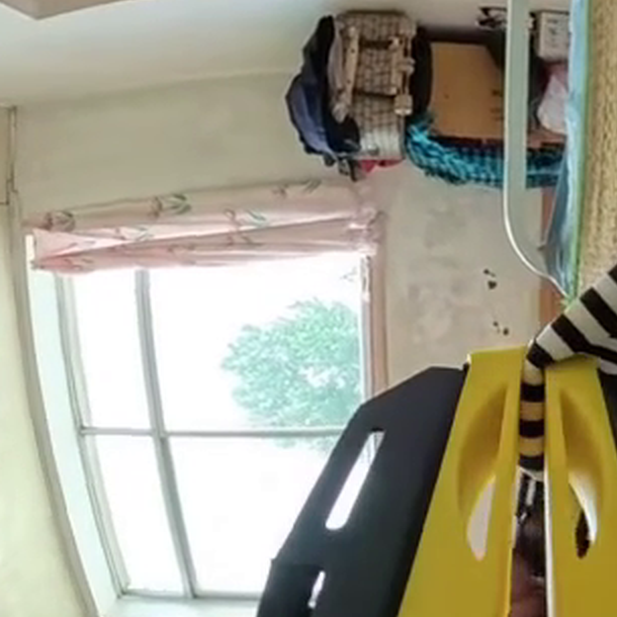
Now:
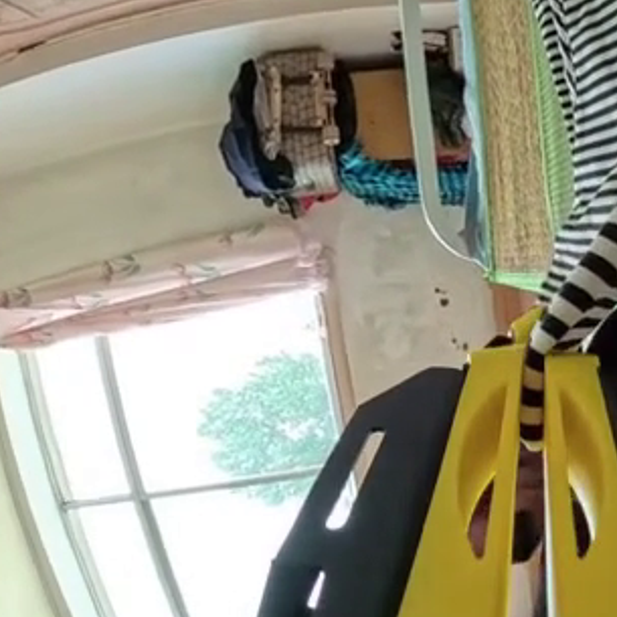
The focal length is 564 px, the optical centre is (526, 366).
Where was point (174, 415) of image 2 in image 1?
[202, 347]
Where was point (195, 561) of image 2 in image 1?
[204, 503]
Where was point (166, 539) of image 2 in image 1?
[179, 477]
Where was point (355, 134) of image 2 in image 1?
[426, 106]
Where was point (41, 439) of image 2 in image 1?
[68, 363]
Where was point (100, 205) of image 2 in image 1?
[156, 139]
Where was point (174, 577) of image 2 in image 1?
[182, 516]
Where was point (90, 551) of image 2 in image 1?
[101, 479]
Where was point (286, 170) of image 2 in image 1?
[352, 134]
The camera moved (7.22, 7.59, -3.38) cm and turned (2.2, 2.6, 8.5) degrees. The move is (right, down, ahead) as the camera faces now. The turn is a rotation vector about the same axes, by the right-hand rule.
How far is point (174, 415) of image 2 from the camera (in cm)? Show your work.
Same point in image 1: (202, 347)
Lens distortion: too large to triangulate
Estimated depth ~ 326.2 cm
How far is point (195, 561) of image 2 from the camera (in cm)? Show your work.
Same point in image 1: (204, 503)
Lens distortion: too large to triangulate
Estimated depth ~ 351.4 cm
